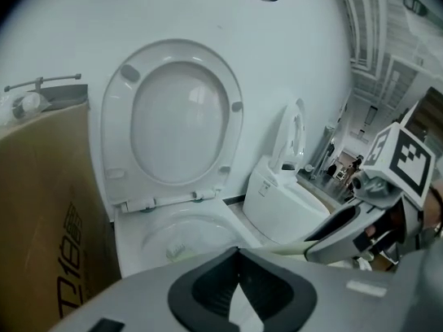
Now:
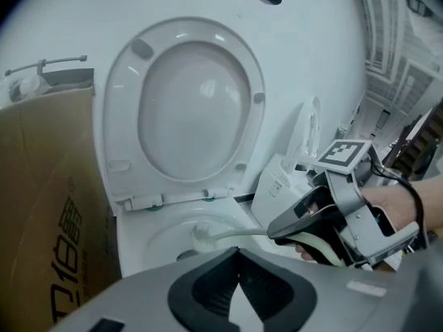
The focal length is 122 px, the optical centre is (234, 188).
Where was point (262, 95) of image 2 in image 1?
[240, 104]
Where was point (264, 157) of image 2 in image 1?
[252, 159]
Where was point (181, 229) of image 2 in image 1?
[173, 229]
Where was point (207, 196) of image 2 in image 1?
[195, 198]
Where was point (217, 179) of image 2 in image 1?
[204, 181]
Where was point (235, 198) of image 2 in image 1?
[225, 200]
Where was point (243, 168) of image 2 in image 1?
[228, 170]
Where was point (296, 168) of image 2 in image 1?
[283, 167]
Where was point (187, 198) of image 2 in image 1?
[178, 200]
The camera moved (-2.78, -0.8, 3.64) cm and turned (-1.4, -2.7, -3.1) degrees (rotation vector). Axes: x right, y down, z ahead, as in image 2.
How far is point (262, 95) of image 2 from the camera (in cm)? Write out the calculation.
Match in image 1: (240, 104)
Lens distortion: too large to triangulate
Depth by eye ≈ 27.3 cm
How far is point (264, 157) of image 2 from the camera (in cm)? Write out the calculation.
Match in image 1: (252, 159)
Lens distortion: small
With the camera's turn undone = (252, 159) rotated by (1.4, 2.7, 3.1) degrees = (260, 157)
Disparity in x = 260 - 264 = -4 px, too small to triangulate
Depth by eye ≈ 88.1 cm
